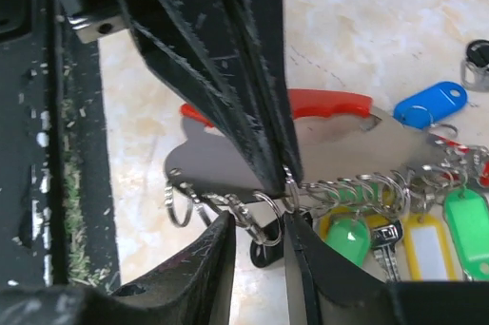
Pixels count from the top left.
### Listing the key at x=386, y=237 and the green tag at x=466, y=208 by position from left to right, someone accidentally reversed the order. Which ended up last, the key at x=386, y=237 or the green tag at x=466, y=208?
The key

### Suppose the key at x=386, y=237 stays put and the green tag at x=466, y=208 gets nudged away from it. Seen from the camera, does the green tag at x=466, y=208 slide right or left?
Right

